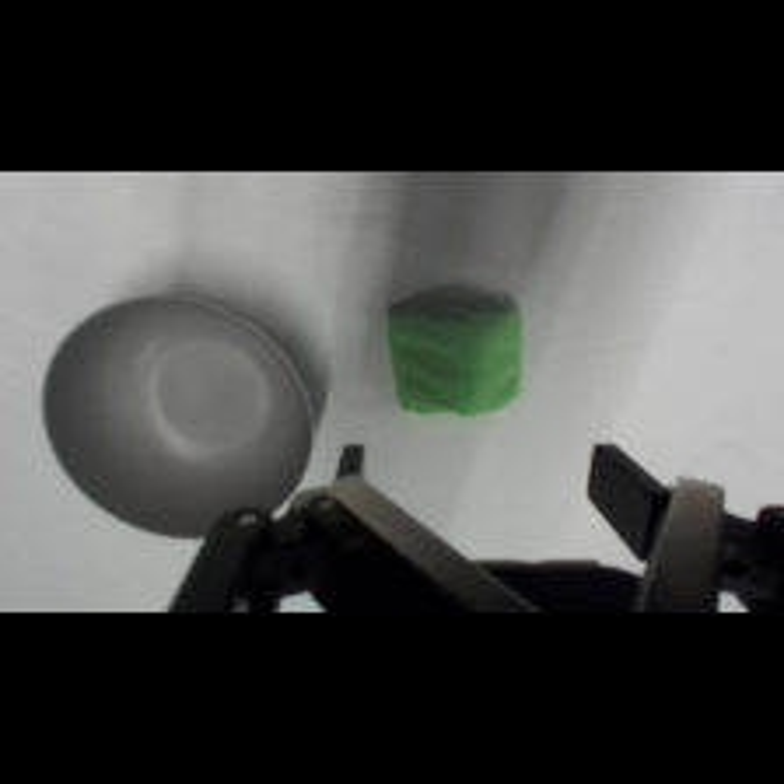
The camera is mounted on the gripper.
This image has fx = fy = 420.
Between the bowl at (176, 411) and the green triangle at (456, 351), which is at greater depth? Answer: The bowl
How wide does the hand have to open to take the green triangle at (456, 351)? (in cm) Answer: 9.8 cm
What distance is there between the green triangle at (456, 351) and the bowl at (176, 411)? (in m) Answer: 0.229 m
